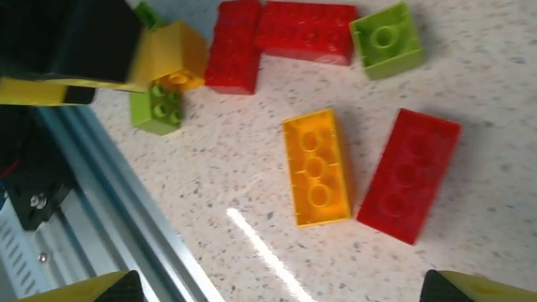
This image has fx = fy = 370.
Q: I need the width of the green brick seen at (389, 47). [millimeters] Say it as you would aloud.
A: thirty-three millimetres
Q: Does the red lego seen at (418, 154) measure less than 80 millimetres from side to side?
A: yes
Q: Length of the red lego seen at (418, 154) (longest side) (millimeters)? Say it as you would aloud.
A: sixty-three millimetres
